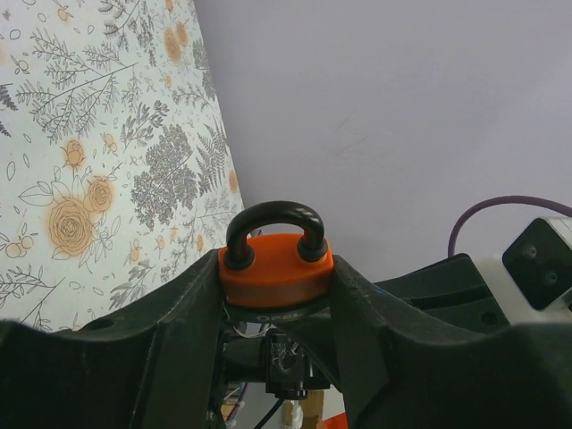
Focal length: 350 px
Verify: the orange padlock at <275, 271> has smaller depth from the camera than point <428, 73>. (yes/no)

yes

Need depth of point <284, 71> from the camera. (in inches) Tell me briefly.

Point <284, 71> sits 22.1 in from the camera.

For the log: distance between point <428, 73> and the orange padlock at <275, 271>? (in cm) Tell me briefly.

The distance of point <428, 73> from the orange padlock at <275, 271> is about 53.1 cm.

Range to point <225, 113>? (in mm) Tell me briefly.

The camera is separated from point <225, 113> by 603 mm.

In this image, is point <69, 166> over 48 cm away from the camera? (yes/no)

no

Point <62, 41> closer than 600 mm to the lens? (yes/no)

yes

